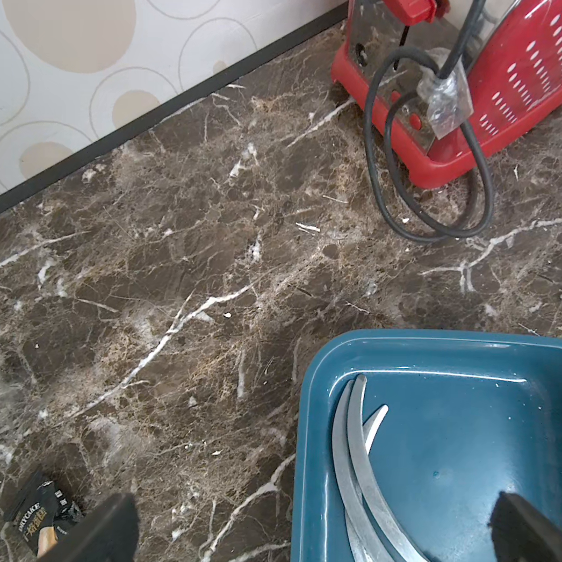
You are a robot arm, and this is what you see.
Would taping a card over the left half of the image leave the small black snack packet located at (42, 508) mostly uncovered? no
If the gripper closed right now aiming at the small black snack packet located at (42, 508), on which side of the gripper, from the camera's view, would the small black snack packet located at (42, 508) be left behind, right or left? left
